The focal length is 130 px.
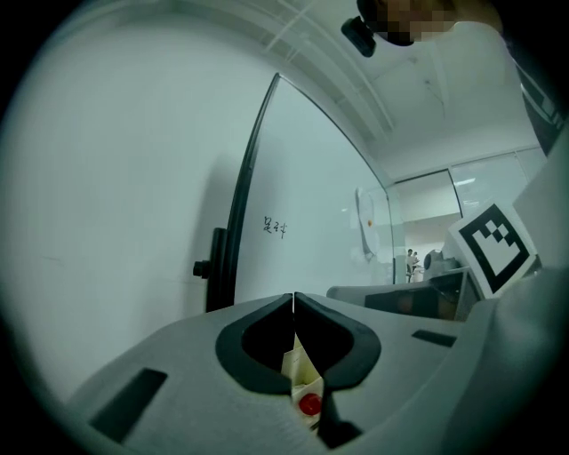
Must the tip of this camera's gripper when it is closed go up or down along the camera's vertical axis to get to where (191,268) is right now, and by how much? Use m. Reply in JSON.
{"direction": "down", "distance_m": 0.086}

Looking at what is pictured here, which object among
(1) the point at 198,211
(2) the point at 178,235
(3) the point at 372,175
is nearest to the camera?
(2) the point at 178,235

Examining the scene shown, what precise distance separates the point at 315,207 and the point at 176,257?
1.482 ft

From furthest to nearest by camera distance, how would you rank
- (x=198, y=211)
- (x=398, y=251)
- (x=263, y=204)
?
1. (x=398, y=251)
2. (x=198, y=211)
3. (x=263, y=204)

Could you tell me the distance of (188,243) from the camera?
0.384 meters

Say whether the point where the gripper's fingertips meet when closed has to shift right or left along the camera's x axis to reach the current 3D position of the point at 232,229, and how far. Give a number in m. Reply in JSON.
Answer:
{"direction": "left", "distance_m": 0.087}

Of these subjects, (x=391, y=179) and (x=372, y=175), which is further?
(x=391, y=179)

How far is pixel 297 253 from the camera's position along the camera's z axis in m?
0.261

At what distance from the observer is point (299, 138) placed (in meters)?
0.319

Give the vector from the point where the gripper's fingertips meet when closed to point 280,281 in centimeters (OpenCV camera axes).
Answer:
(-2.1, 4.3, 11.7)

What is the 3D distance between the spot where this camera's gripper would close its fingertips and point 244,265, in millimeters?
108

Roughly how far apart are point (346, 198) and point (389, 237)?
74.2cm

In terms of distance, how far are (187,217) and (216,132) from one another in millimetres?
390

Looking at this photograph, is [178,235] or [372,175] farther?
[372,175]

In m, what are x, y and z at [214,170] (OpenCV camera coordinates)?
(-0.285, -0.222, 0.463)

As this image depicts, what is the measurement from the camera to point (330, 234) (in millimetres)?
343

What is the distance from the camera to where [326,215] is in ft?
1.131

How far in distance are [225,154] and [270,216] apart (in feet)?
1.494

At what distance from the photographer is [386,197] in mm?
998

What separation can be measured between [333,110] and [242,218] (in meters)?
2.172

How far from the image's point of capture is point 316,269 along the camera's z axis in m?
0.290

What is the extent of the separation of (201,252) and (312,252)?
0.370 m

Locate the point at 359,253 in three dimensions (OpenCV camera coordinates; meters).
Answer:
(0.263, 0.098, 0.452)

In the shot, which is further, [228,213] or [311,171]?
[228,213]

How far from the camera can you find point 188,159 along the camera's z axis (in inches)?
15.75

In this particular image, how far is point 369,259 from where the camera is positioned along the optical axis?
51.8cm

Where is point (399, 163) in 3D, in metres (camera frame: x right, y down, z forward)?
(1.878, -1.061, 1.740)
